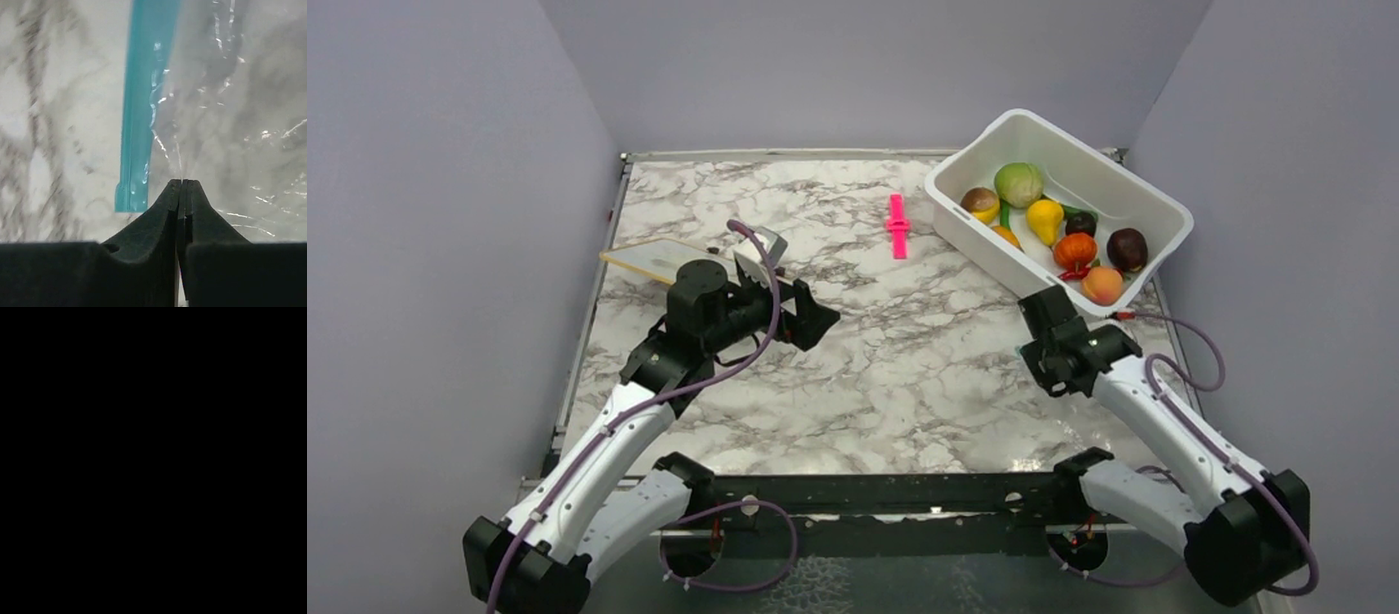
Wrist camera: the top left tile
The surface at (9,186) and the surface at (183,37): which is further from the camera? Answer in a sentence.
For the surface at (9,186) versus the surface at (183,37), the deeper object is the surface at (9,186).

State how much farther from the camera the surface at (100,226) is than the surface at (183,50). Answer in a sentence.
The depth of the surface at (100,226) exceeds that of the surface at (183,50) by 9.8 cm.

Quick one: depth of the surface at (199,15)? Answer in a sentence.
From where the picture was taken, the surface at (199,15) is about 19.0 cm away.

